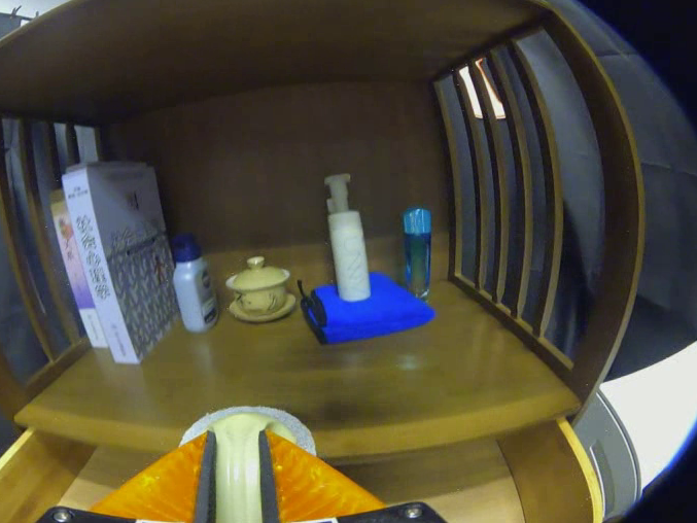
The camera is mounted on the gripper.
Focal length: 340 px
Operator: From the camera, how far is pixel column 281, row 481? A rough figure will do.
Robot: 89 mm.
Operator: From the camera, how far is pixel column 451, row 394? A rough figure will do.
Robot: 265 mm.
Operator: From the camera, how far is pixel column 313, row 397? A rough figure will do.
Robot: 266 mm.
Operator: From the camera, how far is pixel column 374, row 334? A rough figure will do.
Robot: 374 mm.
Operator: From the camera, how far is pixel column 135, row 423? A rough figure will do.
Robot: 207 mm.
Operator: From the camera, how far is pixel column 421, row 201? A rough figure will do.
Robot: 514 mm.
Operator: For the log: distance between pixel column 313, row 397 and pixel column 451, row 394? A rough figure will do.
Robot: 122 mm.
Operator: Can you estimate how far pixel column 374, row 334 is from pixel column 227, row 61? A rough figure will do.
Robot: 391 mm.
